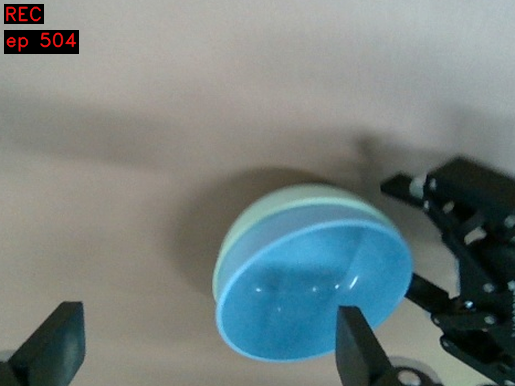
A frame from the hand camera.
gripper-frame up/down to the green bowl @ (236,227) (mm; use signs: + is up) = +13
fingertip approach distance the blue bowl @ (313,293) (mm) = 162
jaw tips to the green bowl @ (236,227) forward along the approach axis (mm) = 112
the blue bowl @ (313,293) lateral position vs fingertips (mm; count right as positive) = +68
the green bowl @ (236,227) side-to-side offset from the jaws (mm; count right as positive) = +10
